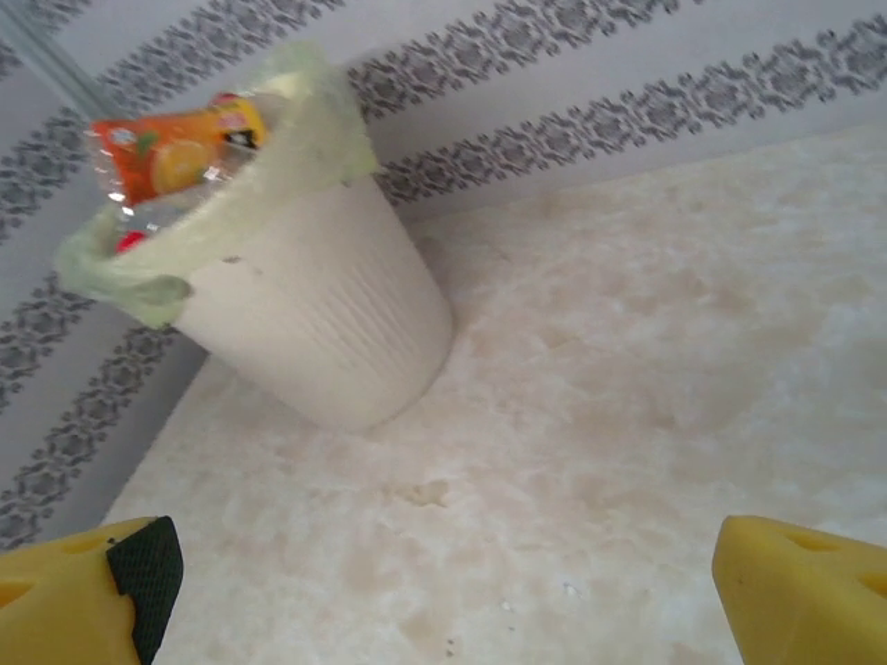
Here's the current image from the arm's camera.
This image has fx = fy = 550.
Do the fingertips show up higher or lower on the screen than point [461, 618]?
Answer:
Higher
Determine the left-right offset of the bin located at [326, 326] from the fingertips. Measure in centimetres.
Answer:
Left 10.4 cm
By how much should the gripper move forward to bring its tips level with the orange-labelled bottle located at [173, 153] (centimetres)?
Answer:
36.2 cm
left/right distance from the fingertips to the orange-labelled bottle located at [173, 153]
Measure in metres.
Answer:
Left 0.204 m
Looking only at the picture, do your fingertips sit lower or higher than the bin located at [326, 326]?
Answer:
Lower
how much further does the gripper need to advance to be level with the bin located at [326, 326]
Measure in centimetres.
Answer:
37.8 cm
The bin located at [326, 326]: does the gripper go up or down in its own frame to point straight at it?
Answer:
Down
